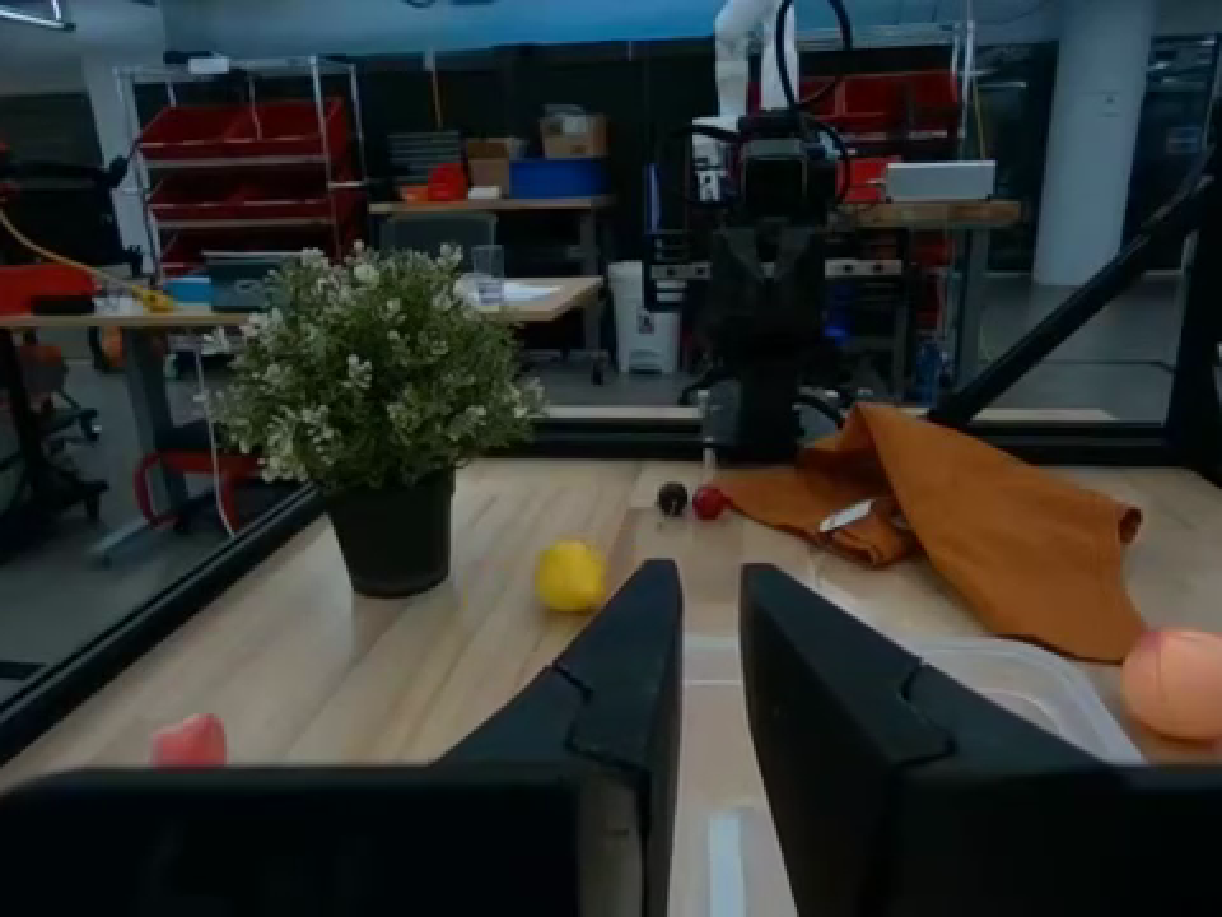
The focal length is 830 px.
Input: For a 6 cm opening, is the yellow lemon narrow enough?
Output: yes
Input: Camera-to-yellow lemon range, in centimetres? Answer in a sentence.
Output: The depth is 49 cm.
